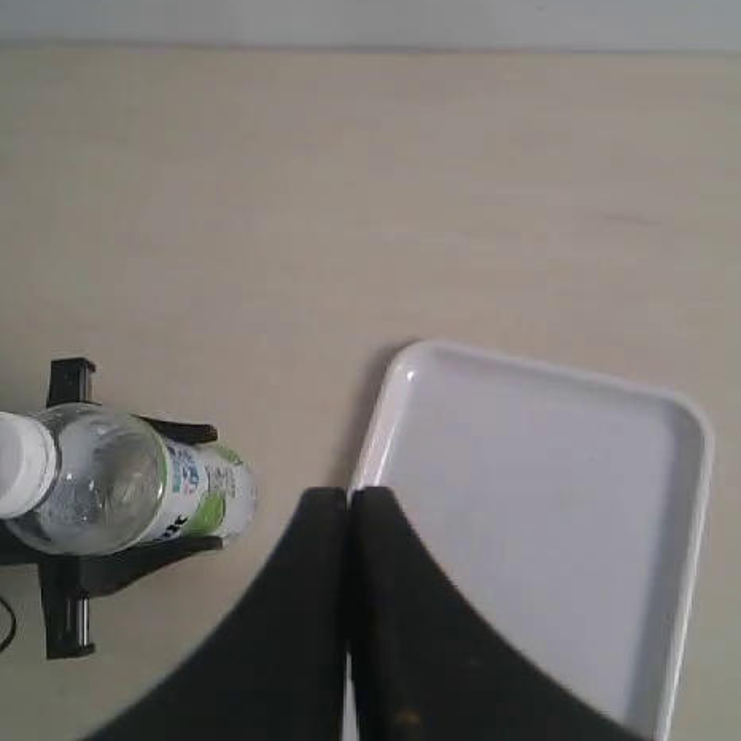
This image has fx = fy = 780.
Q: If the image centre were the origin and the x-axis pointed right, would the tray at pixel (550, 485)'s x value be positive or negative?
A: positive
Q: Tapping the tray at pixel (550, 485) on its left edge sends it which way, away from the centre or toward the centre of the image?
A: away from the centre
